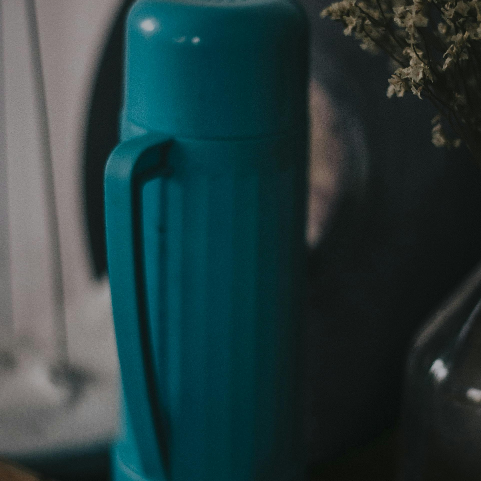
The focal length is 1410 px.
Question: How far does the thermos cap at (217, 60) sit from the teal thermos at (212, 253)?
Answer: 9.4 cm

